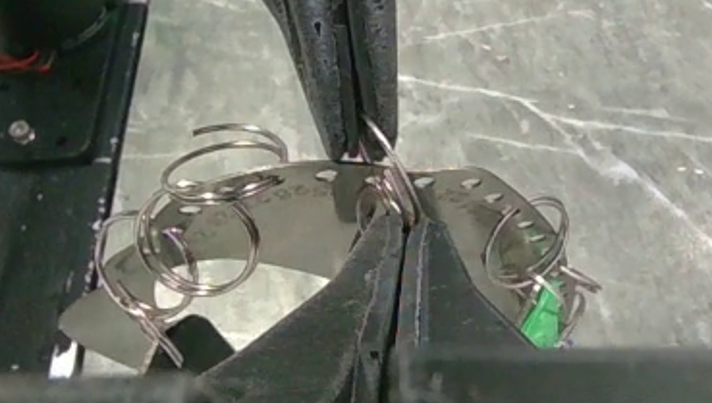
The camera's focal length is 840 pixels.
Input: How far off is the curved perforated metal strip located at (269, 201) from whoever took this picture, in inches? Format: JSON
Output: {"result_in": 6.4}
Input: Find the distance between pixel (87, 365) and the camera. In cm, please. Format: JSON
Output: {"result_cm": 40.3}
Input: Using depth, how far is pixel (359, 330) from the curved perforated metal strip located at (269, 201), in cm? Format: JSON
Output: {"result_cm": 7.3}
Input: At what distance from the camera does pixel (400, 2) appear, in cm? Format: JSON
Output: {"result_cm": 49.7}
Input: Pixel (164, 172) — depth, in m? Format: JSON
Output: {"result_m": 0.451}
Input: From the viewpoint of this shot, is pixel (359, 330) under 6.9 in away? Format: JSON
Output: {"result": true}
